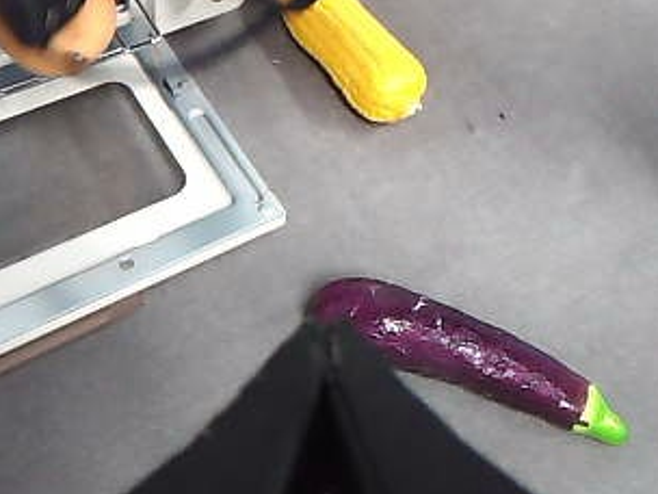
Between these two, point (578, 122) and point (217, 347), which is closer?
point (217, 347)

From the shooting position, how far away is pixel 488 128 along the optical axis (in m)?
0.614

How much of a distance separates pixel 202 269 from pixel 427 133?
16.9 cm

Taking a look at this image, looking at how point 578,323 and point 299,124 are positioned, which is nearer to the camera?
point 578,323

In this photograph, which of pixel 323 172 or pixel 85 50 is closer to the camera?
pixel 85 50

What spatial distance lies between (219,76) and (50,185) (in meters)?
0.126

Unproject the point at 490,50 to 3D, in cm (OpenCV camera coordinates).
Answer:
(10.8, -13.1, 64.7)

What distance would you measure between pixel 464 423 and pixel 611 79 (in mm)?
268

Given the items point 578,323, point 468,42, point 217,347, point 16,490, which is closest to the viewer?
point 16,490

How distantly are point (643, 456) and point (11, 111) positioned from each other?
382 millimetres

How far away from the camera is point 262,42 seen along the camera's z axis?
0.626 m

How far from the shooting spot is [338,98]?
0.610 metres

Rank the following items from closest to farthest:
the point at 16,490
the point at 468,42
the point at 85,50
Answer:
the point at 85,50 < the point at 16,490 < the point at 468,42

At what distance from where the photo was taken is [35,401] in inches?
19.40

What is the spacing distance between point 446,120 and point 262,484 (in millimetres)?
541

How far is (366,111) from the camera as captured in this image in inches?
23.10

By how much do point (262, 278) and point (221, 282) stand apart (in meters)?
0.023

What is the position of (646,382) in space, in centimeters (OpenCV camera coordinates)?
(17.1, 7.2, 54.3)

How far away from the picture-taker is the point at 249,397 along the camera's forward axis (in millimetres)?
107

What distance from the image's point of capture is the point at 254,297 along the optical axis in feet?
1.761

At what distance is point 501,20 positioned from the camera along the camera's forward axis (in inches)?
26.05

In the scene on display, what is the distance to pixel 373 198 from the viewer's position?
1.898 feet

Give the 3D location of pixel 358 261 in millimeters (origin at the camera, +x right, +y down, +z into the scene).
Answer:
(16, 8, 556)
